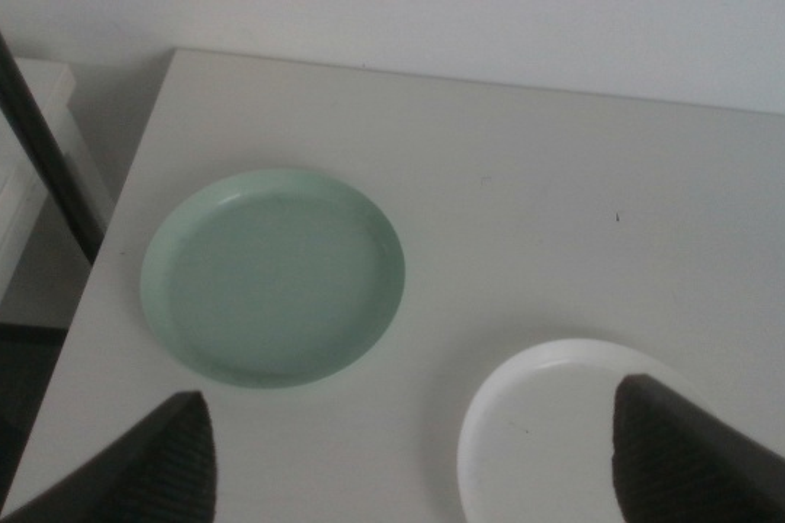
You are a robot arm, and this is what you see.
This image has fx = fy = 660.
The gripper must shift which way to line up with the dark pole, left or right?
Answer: left
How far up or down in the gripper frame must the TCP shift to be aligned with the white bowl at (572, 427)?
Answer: down 195 mm
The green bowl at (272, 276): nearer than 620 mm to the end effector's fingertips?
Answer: yes
